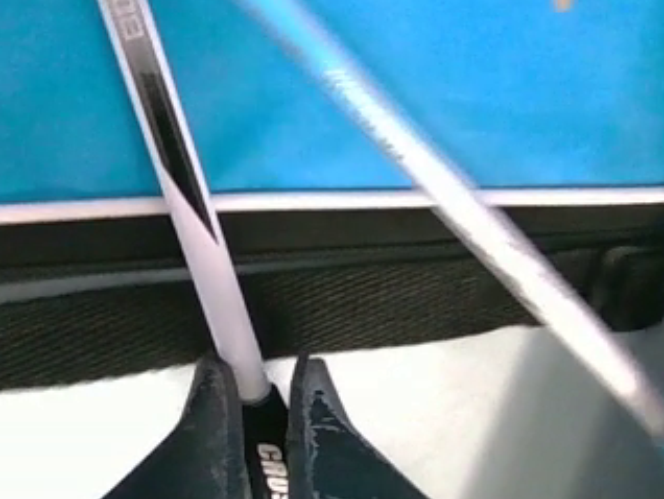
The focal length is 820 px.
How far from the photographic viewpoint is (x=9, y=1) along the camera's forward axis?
11.9 cm

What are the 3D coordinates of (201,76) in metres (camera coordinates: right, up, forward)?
(-0.021, 0.028, 0.130)

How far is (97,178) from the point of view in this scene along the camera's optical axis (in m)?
0.129

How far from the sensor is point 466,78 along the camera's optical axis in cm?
14.3

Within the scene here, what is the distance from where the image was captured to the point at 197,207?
13.1 cm

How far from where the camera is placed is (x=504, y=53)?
0.144 m

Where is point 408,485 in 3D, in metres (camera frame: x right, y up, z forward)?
(0.008, -0.026, 0.091)

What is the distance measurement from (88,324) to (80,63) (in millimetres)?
47

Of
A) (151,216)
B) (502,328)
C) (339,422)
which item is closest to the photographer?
(339,422)

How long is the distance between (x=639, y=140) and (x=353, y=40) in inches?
2.31

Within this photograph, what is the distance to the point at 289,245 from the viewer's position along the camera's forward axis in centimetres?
14.6

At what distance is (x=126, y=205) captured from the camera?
0.431 feet

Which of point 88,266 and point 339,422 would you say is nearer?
point 339,422

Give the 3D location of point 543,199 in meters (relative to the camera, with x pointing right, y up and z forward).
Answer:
(0.038, 0.009, 0.153)

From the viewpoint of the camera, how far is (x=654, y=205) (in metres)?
0.160

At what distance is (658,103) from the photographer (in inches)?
6.08

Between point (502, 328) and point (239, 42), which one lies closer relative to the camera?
point (239, 42)

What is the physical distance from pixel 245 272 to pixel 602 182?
0.224 ft

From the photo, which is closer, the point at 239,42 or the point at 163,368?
the point at 239,42

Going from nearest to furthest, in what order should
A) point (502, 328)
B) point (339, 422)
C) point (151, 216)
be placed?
point (339, 422), point (151, 216), point (502, 328)

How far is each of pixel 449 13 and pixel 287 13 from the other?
1.11 inches

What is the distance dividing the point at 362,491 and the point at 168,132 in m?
0.065

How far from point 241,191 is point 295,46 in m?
0.025
